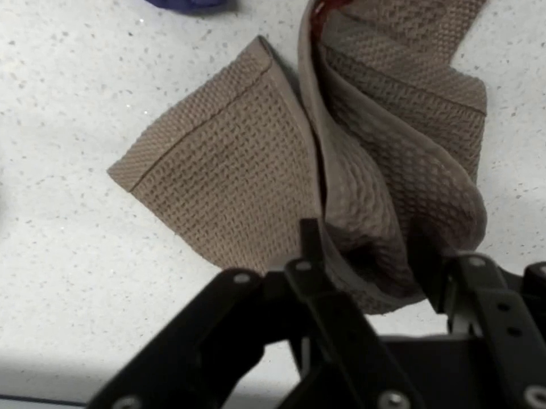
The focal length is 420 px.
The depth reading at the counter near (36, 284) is 0.325 m.
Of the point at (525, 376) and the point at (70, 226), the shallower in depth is the point at (525, 376).
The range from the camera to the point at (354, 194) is 0.154 m.
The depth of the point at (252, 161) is 0.219 m.
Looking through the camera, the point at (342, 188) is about 0.153 m away.
